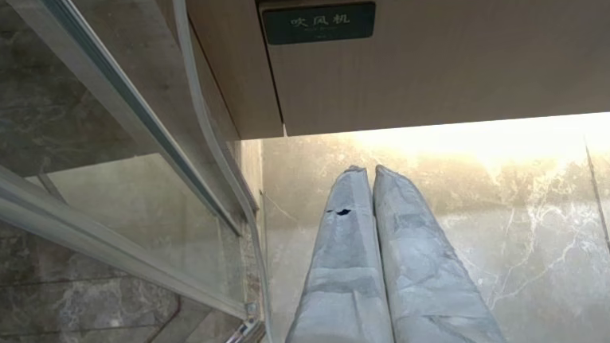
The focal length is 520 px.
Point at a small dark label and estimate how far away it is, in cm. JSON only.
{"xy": [318, 22], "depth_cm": 46.1}
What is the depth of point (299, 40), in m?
0.486
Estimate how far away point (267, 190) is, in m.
0.922
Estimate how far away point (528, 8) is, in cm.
46.4
